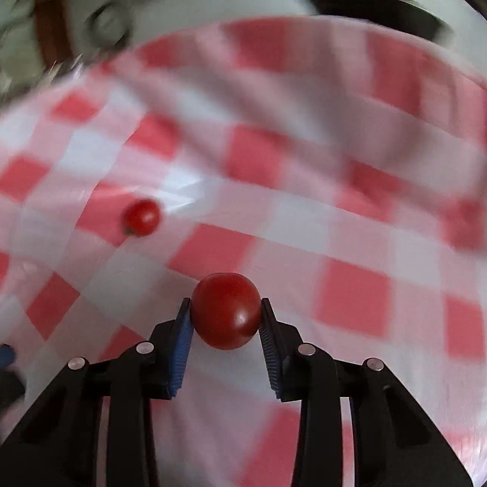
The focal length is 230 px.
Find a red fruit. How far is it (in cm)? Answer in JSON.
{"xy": [225, 301], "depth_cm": 10.6}
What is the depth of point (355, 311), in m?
0.132
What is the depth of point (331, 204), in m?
0.196
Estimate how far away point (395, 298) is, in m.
0.132
